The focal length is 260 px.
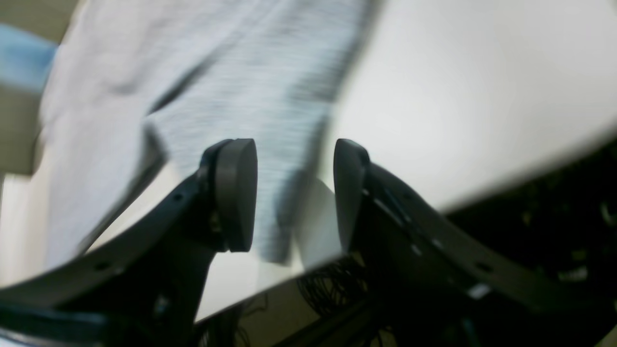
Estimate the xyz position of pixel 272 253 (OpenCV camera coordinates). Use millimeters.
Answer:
(-20, 45, 148)

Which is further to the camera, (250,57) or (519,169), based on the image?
(250,57)

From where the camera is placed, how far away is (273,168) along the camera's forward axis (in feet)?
0.511

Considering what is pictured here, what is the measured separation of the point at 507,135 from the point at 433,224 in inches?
2.28

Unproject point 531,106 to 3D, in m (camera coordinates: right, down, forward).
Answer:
(0.077, -0.024, 0.091)

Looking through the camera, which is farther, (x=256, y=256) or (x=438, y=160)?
(x=256, y=256)

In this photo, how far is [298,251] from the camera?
5.45 inches

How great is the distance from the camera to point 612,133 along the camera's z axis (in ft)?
0.261

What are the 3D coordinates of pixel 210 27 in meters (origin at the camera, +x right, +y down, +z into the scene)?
(-0.080, -0.120, 0.215)

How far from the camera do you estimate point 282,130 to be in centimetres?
15.6

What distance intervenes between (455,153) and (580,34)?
5.4 centimetres

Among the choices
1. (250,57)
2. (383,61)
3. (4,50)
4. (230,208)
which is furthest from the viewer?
(4,50)

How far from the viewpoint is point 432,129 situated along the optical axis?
0.109 metres

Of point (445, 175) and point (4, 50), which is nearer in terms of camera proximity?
point (445, 175)

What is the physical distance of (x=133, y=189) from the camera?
250 mm

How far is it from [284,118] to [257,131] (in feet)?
0.074

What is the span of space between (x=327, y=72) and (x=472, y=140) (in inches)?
3.16

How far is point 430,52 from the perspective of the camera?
114mm

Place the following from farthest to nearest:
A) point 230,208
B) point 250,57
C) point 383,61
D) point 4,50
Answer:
point 4,50 > point 250,57 > point 383,61 > point 230,208

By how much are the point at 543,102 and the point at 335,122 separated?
3.19 inches

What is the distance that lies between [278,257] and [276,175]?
46mm

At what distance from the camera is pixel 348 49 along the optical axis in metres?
0.138

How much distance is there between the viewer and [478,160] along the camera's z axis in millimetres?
98
